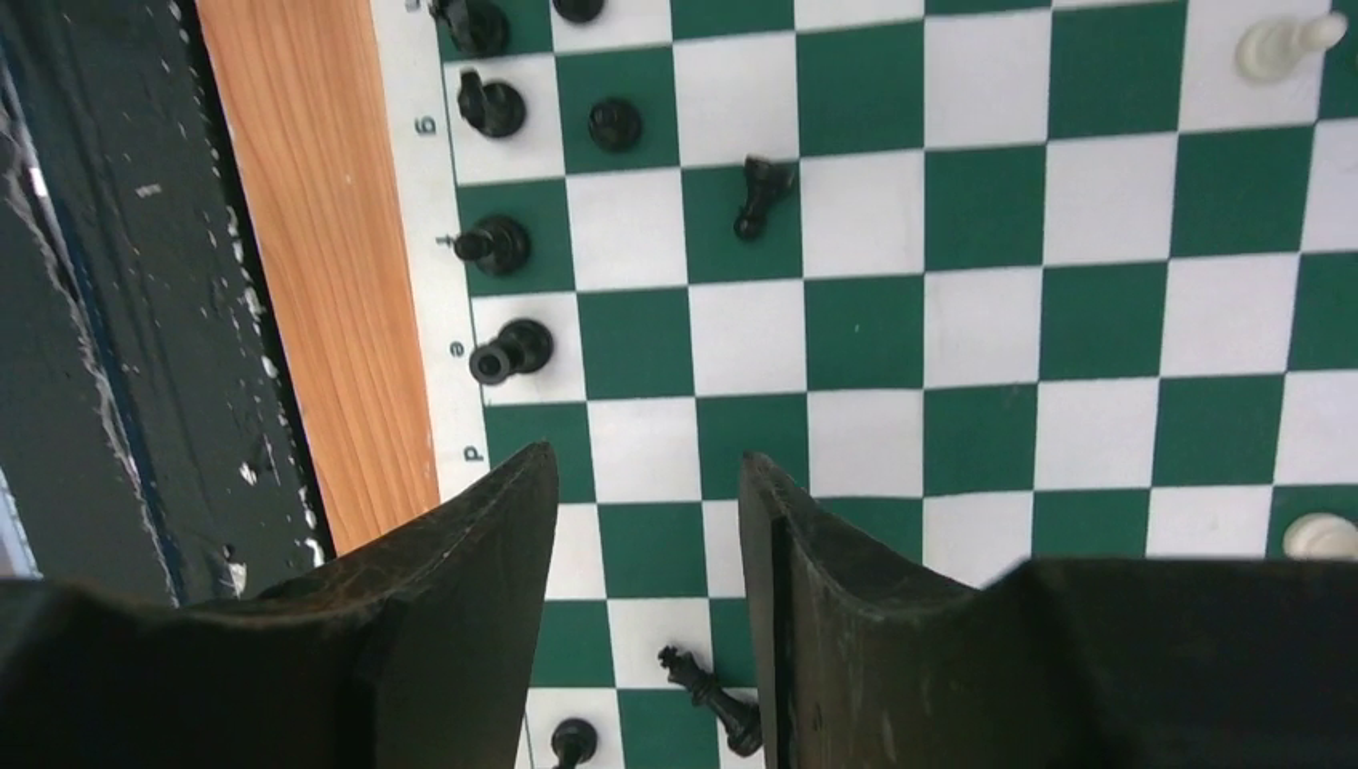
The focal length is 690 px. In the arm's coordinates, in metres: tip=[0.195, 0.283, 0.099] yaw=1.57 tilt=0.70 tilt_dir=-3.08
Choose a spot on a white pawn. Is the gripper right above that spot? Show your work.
White pawn: pixel (1280, 40)
Going straight down, the gripper lands at: (670, 389)
Offset right in the image ~ 0.173 m
Offset up in the image ~ 0.102 m
Image right, in the arm's axes = (cos(yaw), sin(yaw)) = (cos(1.57), sin(1.57)) = (0.001, 1.000)
Image up, in the arm's axes = (-sin(yaw), cos(yaw)) = (-1.000, 0.001)
Move = offset right * image right + offset up * image up = 0.173 * (0.001, 1.000) + 0.102 * (-1.000, 0.001) = (-0.102, 0.173) m
New position = tip + move = (0.195, 0.283) + (-0.102, 0.173) = (0.093, 0.456) m
Distance to move = sqrt((-0.102)**2 + 0.173**2) = 0.201 m
Lined up (within 0.02 m)? 0.201 >= 0.02, so no
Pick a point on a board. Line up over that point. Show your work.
Board: pixel (1020, 337)
Going straight down, the gripper lands at: (670, 389)
Offset right in the image ~ 0.112 m
Offset up in the image ~ 0.018 m
Image right, in the arm's axes = (cos(yaw), sin(yaw)) = (cos(1.57), sin(1.57)) = (0.001, 1.000)
Image up, in the arm's axes = (-sin(yaw), cos(yaw)) = (-1.000, 0.001)
Move = offset right * image right + offset up * image up = 0.112 * (0.001, 1.000) + 0.018 * (-1.000, 0.001) = (-0.018, 0.112) m
New position = tip + move = (0.195, 0.283) + (-0.018, 0.112) = (0.177, 0.395) m
Distance to move = sqrt((-0.018)**2 + 0.112**2) = 0.113 m
Lined up to begin with (within 0.02 m)? 0.113 >= 0.02, so no
